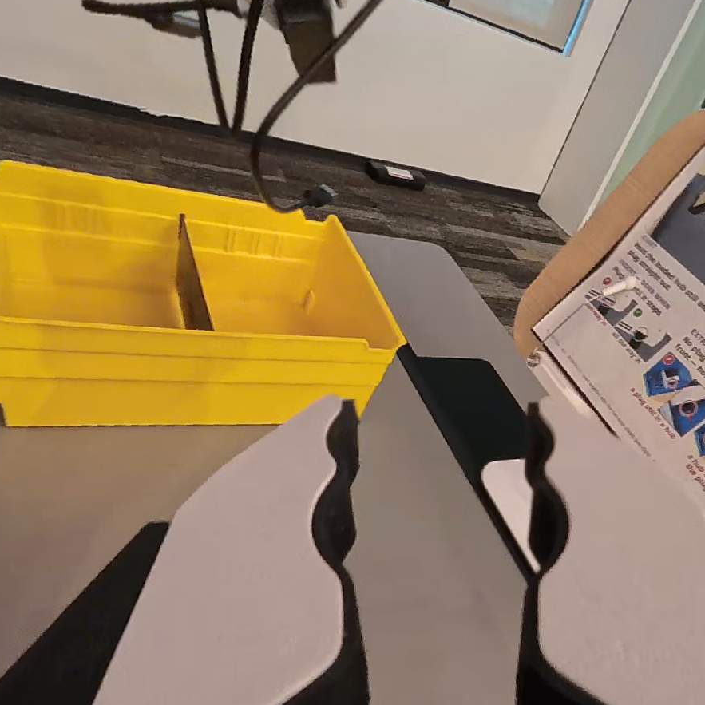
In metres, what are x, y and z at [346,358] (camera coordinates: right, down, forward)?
(-0.001, 0.010, 0.523)

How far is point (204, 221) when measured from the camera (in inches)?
25.41

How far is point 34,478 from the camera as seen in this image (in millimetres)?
461

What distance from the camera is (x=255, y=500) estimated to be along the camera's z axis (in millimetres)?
99

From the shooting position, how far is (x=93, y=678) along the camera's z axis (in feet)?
0.236

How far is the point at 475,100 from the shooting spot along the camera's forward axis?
130.05 inches

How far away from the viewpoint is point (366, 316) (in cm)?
59.0

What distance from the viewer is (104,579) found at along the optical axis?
0.087 meters

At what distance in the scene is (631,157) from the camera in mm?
3488

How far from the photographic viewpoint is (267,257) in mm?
681
